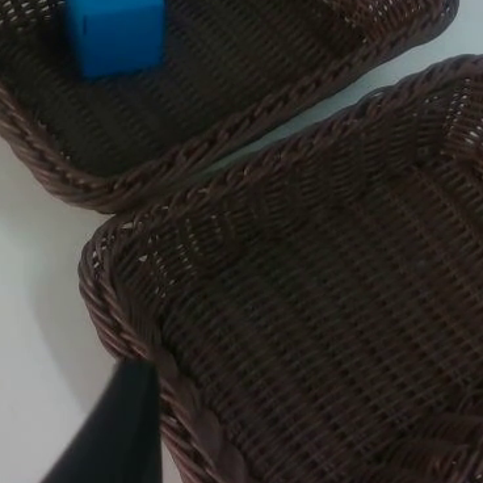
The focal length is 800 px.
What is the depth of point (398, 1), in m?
0.520
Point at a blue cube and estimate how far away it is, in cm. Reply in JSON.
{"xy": [114, 8], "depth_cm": 46.1}
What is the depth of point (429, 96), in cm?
46.7
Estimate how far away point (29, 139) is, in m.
0.407
